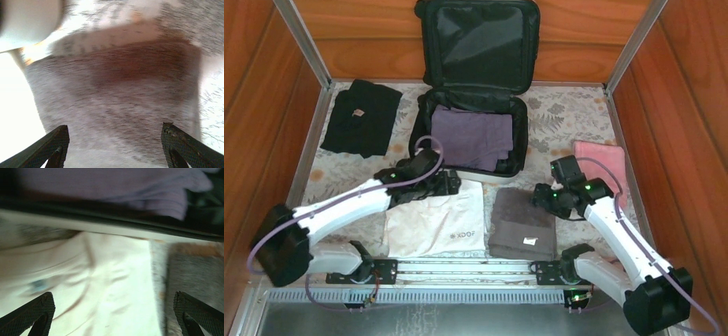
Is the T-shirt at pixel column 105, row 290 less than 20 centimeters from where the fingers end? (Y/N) Y
